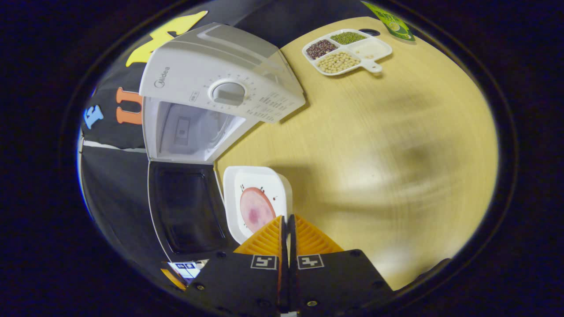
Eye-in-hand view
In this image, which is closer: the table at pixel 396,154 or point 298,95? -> table at pixel 396,154
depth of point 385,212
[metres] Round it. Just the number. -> 0.14
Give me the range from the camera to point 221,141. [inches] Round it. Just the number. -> 13
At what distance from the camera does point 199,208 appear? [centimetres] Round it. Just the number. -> 39
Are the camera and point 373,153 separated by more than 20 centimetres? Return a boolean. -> false
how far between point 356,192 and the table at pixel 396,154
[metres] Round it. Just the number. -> 0.08
